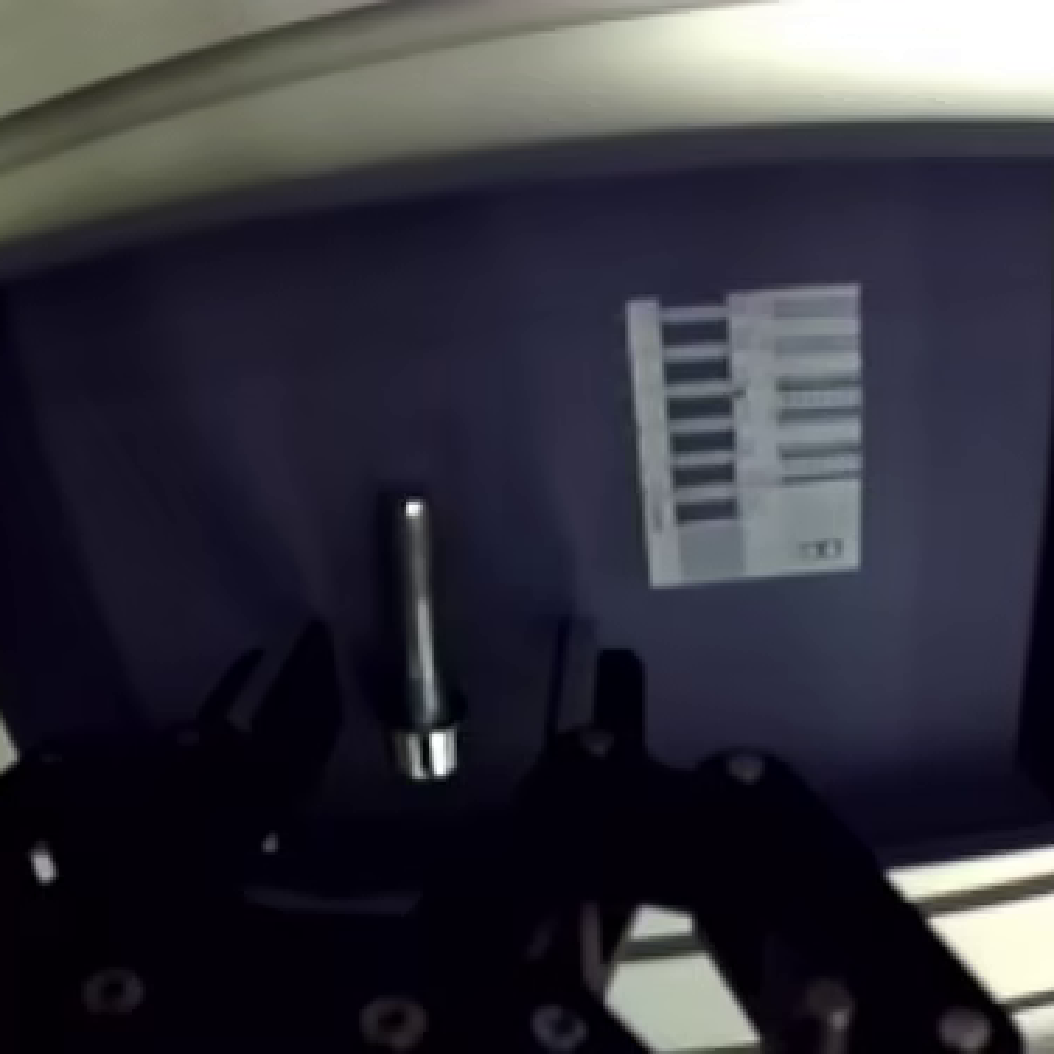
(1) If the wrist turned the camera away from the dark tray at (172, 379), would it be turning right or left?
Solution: Right
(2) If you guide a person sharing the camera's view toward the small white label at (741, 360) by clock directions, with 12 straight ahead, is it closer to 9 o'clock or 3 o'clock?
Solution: 3 o'clock
